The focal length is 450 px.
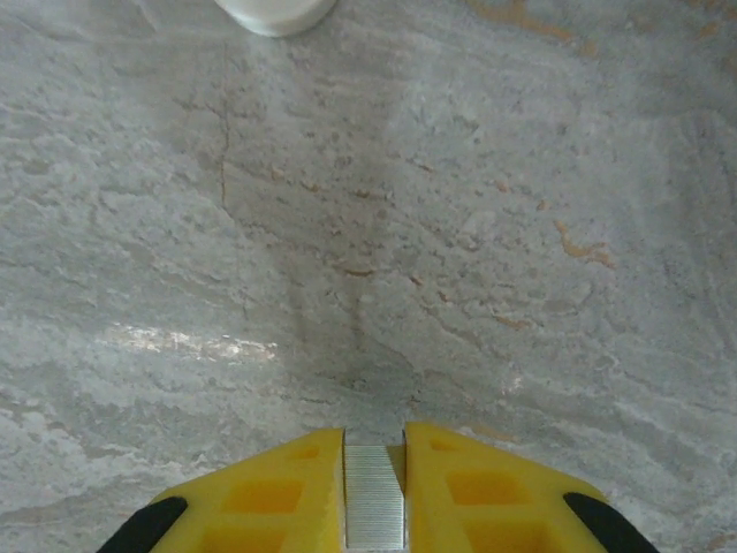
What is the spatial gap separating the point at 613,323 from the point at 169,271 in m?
0.10

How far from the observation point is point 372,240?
97 millimetres

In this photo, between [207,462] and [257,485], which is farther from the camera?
[207,462]

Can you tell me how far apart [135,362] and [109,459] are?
0.03 metres

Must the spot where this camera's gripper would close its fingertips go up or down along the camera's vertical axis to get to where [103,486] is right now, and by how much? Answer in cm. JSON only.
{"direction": "down", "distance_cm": 1.8}

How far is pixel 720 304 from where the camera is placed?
9.7cm

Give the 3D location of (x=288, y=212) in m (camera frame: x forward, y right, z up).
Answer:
(0.096, -0.017, 0.014)

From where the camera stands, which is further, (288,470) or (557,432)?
(557,432)

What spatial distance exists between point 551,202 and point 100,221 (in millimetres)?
97

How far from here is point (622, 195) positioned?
9.3 cm

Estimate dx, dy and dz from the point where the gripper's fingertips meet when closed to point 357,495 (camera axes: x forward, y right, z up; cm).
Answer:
(0.8, -0.4, -1.4)

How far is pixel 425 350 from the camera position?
10.2 centimetres

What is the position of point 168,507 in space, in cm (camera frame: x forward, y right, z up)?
(6.2, -2.8, -3.2)

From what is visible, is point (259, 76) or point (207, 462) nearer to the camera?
point (259, 76)

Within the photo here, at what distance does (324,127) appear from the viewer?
92mm

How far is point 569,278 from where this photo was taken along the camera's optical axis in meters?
0.10

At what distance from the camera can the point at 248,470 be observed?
0.239ft

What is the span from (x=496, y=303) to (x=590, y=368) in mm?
27

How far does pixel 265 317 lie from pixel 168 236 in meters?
0.03

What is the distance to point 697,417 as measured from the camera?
4.06 inches

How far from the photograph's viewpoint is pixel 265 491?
0.235 feet

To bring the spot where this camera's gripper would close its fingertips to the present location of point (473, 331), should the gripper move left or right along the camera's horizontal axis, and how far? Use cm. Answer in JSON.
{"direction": "right", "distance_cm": 2.2}

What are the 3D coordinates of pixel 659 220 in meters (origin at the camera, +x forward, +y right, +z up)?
(0.093, 0.061, 0.012)

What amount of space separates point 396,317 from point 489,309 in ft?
0.07

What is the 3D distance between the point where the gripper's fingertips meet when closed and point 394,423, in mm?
14
